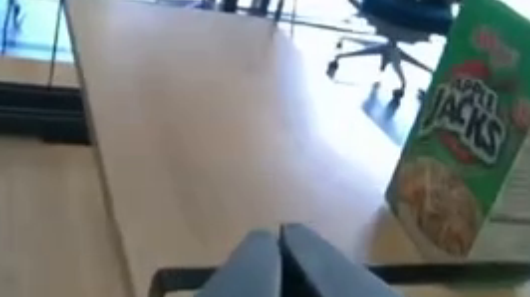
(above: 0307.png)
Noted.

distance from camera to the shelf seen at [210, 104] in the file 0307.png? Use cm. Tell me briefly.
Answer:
Maybe 41.5cm.
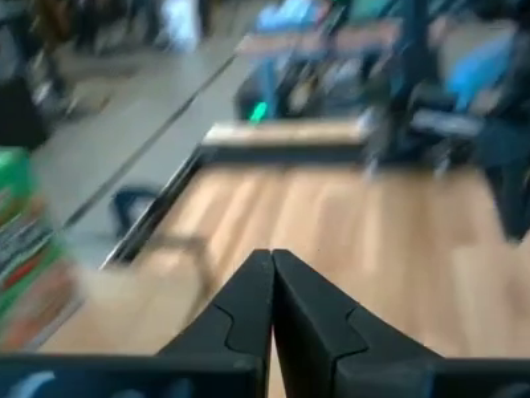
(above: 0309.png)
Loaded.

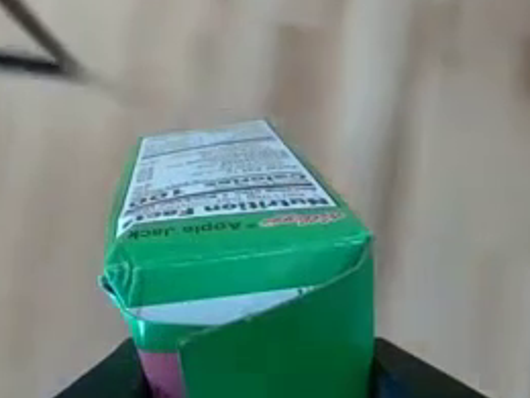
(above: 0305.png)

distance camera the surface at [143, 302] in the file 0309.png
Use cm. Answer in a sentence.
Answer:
It's roughly 30.3cm from the lens.
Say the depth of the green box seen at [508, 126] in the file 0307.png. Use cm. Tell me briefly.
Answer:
Estimated at 27.2cm.
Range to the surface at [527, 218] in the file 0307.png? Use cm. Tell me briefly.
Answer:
28.8cm from the camera.
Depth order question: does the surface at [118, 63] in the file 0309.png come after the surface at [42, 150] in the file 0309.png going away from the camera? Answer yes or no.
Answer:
Yes
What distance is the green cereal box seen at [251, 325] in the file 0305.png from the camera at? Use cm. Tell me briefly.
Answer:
Close to 8.0cm.
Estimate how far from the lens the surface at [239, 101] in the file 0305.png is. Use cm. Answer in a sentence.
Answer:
I'd say 39.5cm.
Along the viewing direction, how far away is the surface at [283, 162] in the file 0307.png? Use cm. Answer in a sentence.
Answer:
It's roughly 37.2cm from the lens.
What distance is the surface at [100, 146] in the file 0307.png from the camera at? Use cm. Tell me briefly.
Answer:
33.5cm from the camera.
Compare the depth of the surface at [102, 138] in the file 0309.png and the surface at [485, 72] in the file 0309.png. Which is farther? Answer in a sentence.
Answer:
The surface at [102, 138] in the file 0309.png sits farther back.
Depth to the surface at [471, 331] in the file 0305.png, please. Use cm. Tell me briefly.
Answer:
About 37.4cm from the camera.
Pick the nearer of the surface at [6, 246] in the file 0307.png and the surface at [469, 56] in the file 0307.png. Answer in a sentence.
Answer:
It's the surface at [469, 56] in the file 0307.png.
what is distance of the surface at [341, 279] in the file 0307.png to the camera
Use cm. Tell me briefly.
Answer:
Around 8.1cm.
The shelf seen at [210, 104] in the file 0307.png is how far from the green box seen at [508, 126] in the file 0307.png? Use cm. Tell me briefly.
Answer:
Roughly 19.8cm.
